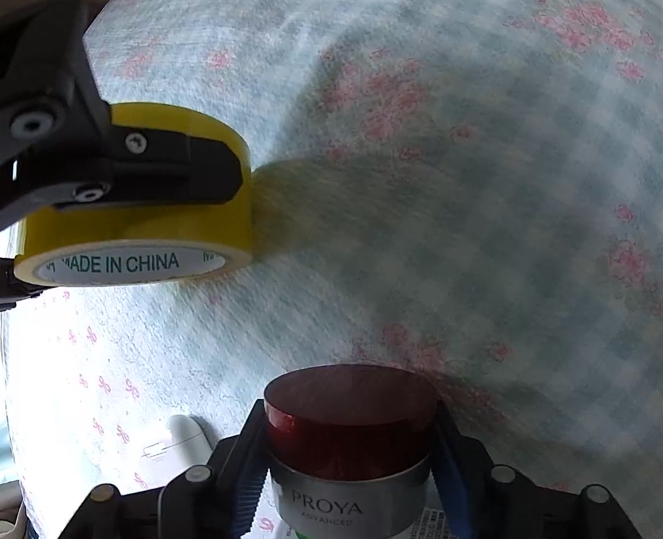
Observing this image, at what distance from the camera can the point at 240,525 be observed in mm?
62

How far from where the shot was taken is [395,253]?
0.379 ft

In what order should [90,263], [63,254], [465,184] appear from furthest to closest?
[90,263], [465,184], [63,254]

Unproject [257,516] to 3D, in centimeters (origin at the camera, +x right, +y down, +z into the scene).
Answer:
(-4.2, 12.9, 14.2)

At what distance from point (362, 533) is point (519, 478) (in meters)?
0.046

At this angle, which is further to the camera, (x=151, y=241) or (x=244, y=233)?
(x=244, y=233)

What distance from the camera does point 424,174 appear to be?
111 millimetres

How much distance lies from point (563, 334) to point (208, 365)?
152mm

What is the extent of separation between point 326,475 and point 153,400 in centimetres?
15.0

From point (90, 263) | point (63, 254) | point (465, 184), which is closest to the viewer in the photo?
point (63, 254)

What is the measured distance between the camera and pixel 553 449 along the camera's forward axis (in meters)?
0.085

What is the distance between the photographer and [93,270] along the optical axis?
0.432ft

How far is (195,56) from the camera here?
166mm

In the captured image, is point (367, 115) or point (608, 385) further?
point (367, 115)

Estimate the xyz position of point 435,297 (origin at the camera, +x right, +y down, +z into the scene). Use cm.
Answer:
(3.5, 0.9, 10.9)

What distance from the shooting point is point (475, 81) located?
0.102m

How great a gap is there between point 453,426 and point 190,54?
0.779 feet

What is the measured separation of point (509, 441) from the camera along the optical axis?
0.307 feet

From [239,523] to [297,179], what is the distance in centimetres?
11.9

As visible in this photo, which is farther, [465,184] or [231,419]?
[231,419]

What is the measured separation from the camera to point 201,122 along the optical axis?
9.7 centimetres

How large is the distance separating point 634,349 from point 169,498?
14.2cm

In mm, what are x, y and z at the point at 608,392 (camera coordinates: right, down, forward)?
(92, 36, 79)
